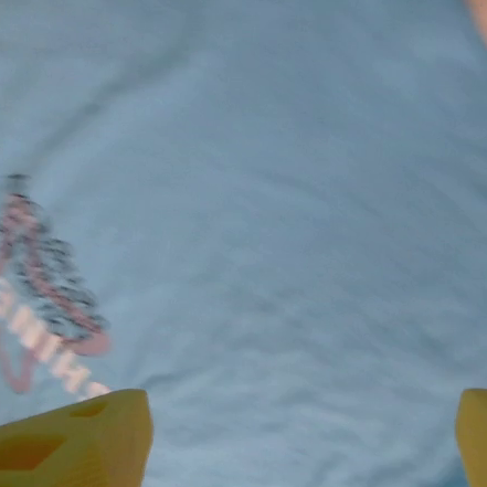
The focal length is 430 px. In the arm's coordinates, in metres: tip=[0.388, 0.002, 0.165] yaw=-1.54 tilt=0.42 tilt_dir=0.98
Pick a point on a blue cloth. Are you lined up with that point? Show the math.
Blue cloth: pixel (290, 192)
Where the gripper would land: (398, 254)
Error right in the image ~ -0.061 m
Error up in the image ~ 0.032 m
Image right, in the arm's axes = (cos(yaw), sin(yaw)) = (cos(-1.54), sin(-1.54)) = (0.031, -1.000)
Image up, in the arm's axes = (-sin(yaw), cos(yaw)) = (1.000, 0.031)
Move = error right * image right + error up * image up = -0.061 * (0.031, -1.000) + 0.032 * (1.000, 0.031) = (0.030, 0.062) m
Goal = tip + move = (0.388, 0.002) + (0.030, 0.062) = (0.418, 0.064) m
Length of the move = sqrt(0.030**2 + 0.062**2) = 0.069 m
Lined up (within 0.02 m)? 0.069 >= 0.02, so no
